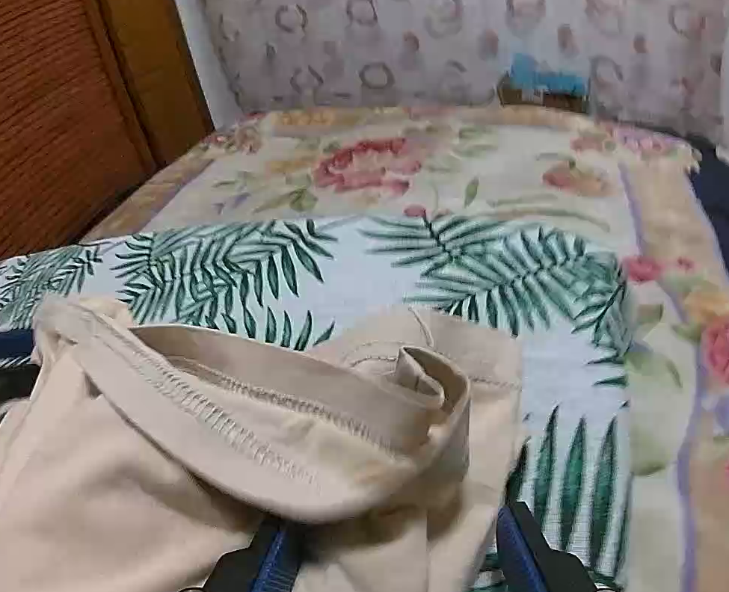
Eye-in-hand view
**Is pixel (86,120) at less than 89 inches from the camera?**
yes

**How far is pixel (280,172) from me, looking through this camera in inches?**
43.0

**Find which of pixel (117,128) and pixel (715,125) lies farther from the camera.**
pixel (715,125)

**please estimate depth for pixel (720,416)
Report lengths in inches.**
17.0

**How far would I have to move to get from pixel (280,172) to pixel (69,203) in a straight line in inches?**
22.1

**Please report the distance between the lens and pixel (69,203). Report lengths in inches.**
40.5

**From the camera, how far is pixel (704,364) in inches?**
19.4

